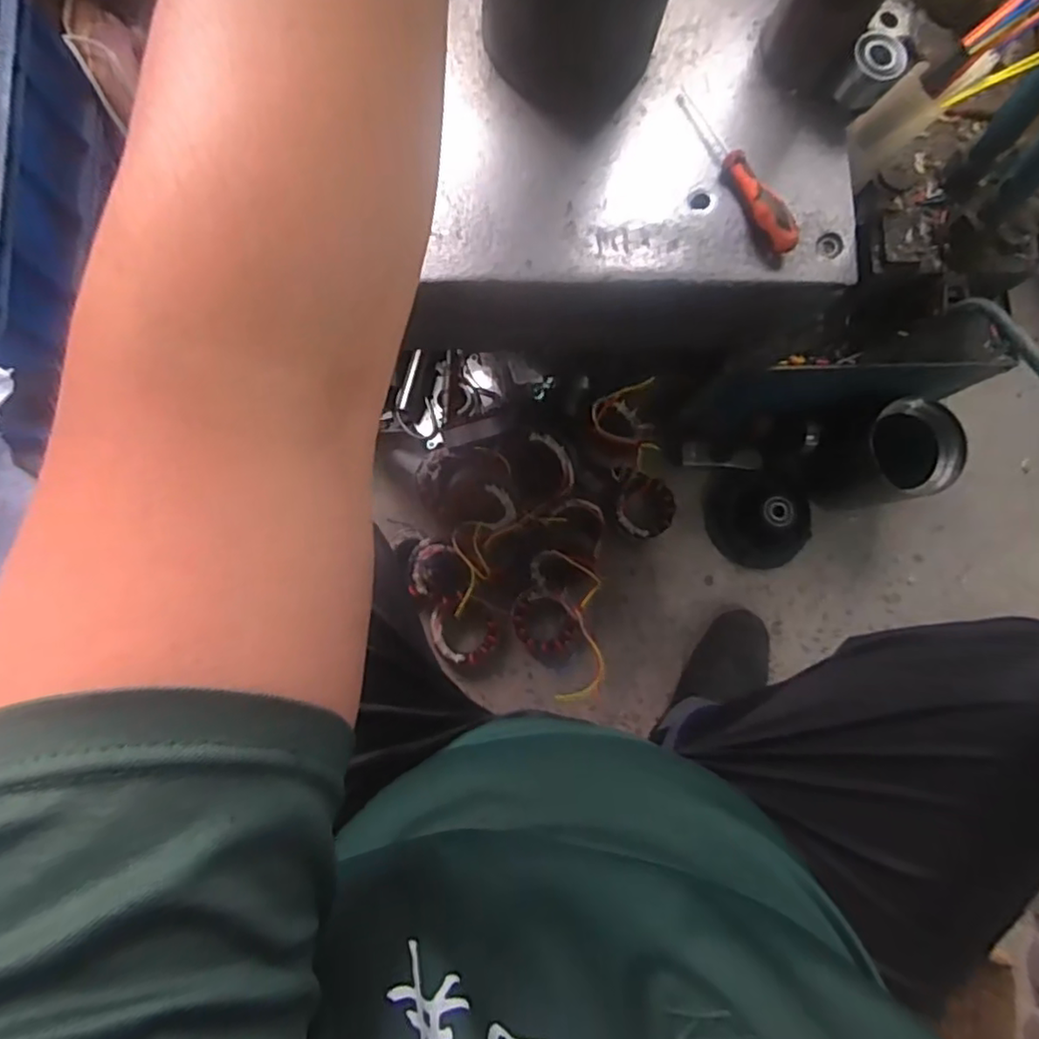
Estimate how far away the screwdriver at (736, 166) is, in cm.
48.1
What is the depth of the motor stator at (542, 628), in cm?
85.9
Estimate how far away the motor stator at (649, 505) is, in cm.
87.2
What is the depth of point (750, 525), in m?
0.862
